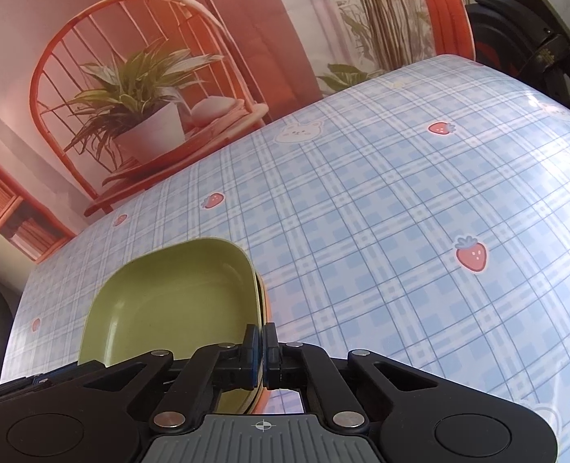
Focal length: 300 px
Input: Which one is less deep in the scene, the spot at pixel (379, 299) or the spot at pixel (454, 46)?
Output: For the spot at pixel (379, 299) versus the spot at pixel (454, 46), closer to the camera is the spot at pixel (379, 299).
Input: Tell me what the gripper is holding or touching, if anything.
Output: The gripper is holding a thin, olive-green, rounded dish-like object by its edge.
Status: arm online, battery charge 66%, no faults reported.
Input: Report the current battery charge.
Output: 66%
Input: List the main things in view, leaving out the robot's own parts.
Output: green rounded dish, checked cloth, potted plant
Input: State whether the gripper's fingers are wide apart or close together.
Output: close together
